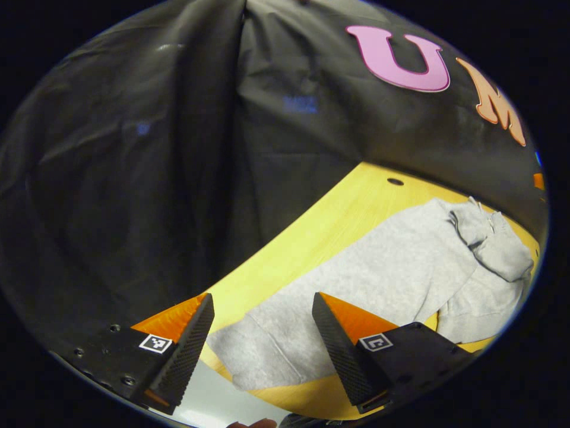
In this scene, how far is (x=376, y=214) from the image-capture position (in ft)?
1.093

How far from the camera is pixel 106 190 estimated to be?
0.250 meters

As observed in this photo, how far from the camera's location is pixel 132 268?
34.4 centimetres

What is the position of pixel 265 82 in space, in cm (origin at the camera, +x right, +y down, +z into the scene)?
(-4.6, -48.3, 47.7)

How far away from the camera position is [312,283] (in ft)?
0.666

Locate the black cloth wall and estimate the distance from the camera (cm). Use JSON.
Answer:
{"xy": [150, 178], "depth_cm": 32.5}

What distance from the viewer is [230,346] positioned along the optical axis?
0.421 ft

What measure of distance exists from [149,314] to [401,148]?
3.260ft

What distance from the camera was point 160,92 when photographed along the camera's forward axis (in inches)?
10.01

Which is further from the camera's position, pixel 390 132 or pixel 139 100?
pixel 390 132

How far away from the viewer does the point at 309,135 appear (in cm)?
58.4

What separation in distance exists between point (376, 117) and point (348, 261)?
0.512 meters

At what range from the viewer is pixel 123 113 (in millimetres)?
214

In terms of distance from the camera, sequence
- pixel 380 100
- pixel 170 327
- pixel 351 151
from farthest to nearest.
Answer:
pixel 351 151, pixel 380 100, pixel 170 327

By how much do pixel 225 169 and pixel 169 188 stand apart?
0.212m

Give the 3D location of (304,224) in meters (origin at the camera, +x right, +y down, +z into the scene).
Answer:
(0.033, 0.019, 0.308)

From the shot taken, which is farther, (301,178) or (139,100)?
(301,178)

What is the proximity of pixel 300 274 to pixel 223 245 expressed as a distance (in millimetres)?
485
